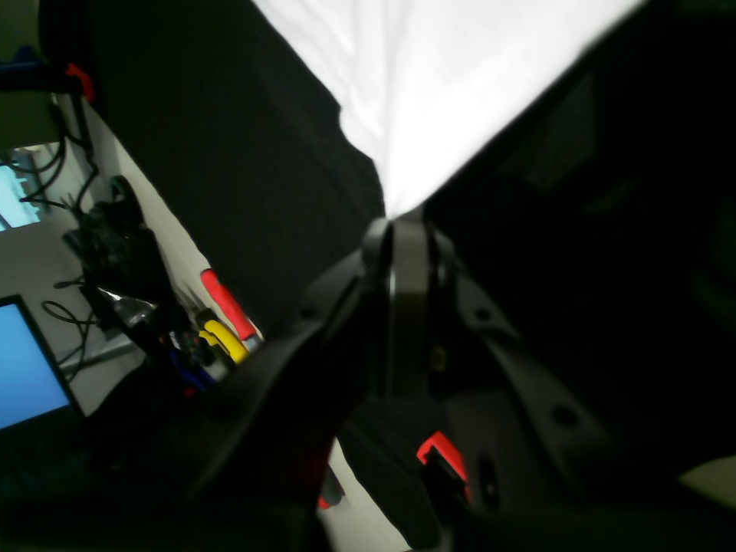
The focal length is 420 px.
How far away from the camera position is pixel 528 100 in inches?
5.41

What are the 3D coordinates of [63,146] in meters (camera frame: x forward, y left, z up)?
(0.677, 0.463, 0.197)

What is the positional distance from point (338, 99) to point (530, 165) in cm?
9.8

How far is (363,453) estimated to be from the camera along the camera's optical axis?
323mm

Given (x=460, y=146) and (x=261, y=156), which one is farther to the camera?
(x=261, y=156)

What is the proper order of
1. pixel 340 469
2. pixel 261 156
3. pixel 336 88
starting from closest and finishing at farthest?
pixel 336 88 → pixel 261 156 → pixel 340 469

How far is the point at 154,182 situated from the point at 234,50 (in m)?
0.261

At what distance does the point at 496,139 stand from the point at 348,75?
0.076m

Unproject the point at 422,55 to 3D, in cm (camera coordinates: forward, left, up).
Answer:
(15.7, -2.1, 8.3)

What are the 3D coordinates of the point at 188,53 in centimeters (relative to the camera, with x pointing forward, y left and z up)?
(29.2, 12.0, 15.0)

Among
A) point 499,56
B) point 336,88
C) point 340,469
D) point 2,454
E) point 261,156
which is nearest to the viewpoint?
point 499,56

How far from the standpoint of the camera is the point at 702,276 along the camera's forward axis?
0.380 feet

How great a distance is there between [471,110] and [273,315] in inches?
9.67

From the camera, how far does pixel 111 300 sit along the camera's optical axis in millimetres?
567

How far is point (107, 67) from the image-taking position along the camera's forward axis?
0.430 m

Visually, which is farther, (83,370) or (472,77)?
(83,370)

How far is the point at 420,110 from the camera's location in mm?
167

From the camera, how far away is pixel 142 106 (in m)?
0.402

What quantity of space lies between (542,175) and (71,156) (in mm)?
749

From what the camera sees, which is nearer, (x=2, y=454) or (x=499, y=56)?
(x=499, y=56)

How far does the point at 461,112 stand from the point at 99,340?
3.588 feet

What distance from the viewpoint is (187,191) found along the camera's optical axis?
394 mm

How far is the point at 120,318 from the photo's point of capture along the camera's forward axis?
1.842ft
